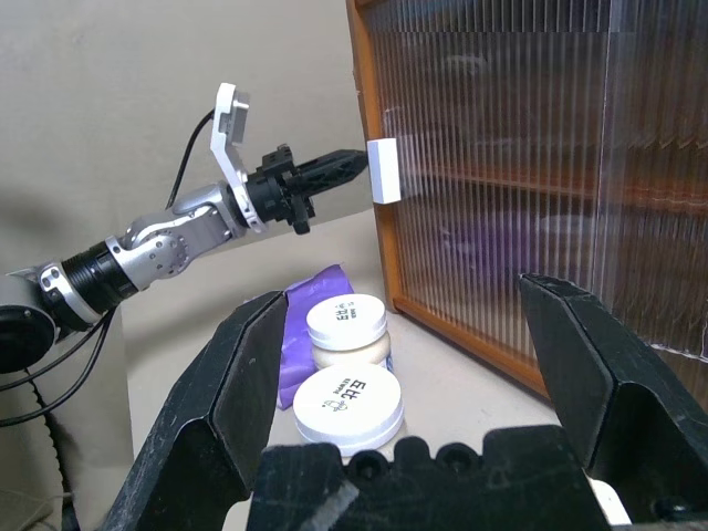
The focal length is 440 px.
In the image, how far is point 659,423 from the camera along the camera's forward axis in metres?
0.062

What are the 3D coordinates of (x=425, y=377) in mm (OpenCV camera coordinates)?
(62, 92, 355)

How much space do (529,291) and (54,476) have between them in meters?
1.266

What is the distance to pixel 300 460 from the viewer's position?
61 mm

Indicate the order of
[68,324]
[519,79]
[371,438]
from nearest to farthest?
[371,438]
[519,79]
[68,324]

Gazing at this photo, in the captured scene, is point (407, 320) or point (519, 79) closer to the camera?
point (519, 79)

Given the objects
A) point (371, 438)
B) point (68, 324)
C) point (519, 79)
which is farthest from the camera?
point (68, 324)

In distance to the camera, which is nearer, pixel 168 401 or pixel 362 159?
pixel 168 401

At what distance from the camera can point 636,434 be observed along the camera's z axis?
0.220ft

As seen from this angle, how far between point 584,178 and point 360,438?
0.572 ft

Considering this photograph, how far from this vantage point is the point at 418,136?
33.6 cm

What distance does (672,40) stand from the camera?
184 mm

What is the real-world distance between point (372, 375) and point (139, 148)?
79.8 centimetres

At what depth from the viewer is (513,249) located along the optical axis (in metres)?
0.278

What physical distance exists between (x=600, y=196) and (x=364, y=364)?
150 millimetres

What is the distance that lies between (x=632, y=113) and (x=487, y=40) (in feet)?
0.329

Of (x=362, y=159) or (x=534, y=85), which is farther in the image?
(x=362, y=159)

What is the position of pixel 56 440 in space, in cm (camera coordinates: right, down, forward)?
(-68.5, 41.0, 99.9)

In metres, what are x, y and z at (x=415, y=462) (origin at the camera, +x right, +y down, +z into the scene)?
(0.009, 0.028, 0.062)

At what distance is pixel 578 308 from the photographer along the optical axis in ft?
0.270

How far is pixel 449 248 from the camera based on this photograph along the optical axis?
1.096 feet

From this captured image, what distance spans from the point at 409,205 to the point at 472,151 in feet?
0.286

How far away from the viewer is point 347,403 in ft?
0.658
